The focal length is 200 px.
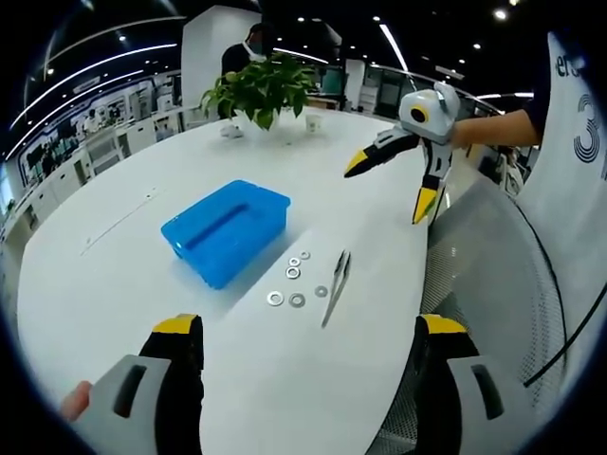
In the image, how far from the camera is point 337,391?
14.7 centimetres

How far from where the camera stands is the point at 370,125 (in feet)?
3.721

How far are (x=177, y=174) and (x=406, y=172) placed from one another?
69.0cm

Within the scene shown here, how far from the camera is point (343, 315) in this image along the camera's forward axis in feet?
0.711

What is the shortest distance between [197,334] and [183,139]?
0.988m

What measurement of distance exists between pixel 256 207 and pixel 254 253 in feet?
0.342

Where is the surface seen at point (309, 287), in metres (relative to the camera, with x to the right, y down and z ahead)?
(0.004, 0.075, 0.245)

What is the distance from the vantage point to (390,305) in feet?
0.742

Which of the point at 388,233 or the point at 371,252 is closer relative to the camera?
the point at 371,252

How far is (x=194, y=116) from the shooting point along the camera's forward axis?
2.264m

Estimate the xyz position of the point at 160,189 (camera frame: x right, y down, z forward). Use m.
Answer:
(-0.376, -0.100, 0.408)

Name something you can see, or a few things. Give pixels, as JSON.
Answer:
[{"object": "person", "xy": [248, 52]}]

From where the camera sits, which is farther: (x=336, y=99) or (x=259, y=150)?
(x=336, y=99)

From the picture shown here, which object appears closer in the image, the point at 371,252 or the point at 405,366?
the point at 405,366

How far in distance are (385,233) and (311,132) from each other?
0.643 m

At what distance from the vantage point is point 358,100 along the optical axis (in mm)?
5257

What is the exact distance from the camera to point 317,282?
25.2 cm

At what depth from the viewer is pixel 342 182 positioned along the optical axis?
0.467 m
